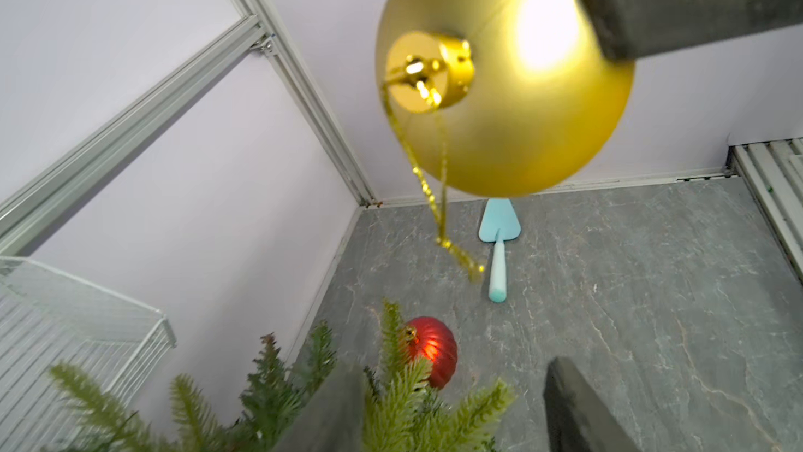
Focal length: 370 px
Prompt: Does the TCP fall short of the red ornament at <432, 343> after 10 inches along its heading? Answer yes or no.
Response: No.

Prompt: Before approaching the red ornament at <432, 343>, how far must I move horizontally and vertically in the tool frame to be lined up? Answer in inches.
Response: 0.4 inches to the left, 6.5 inches down.

